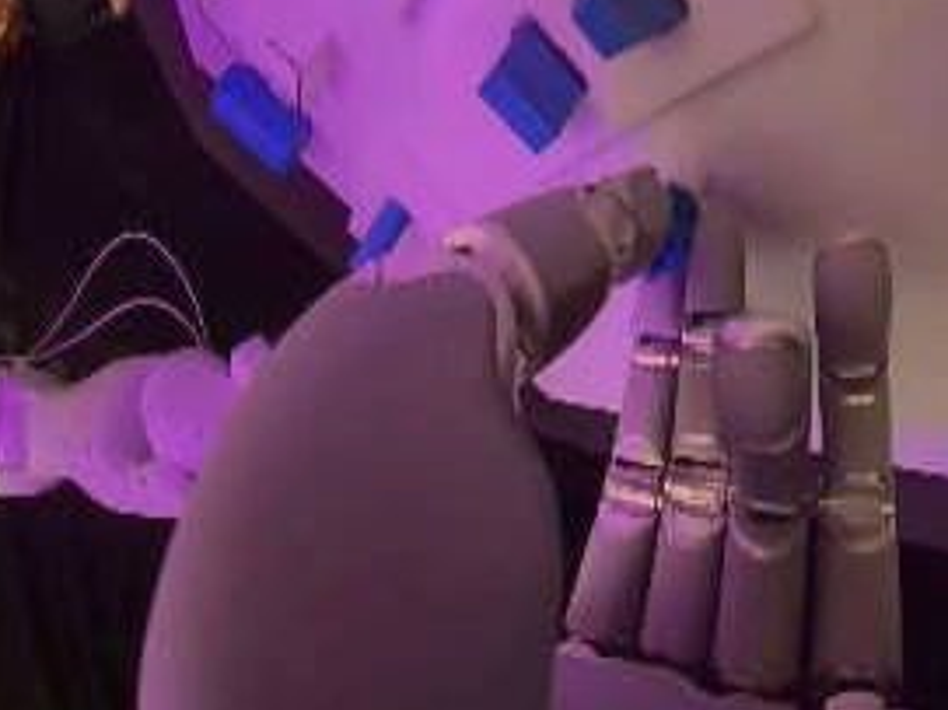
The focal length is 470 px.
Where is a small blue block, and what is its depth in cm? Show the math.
Location: (536, 89)
Edges: (504, 54), (566, 121)
Size in the image = √((566 - 504)² + (121 - 54)²) = 91 px
Physical size ≈ 2.0 cm
Distance = focal length · physical size / size in the image = 470 · 2.0 / 91 = 10.3 cm
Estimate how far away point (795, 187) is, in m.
0.106
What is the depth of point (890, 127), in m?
0.077
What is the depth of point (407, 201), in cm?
24.4
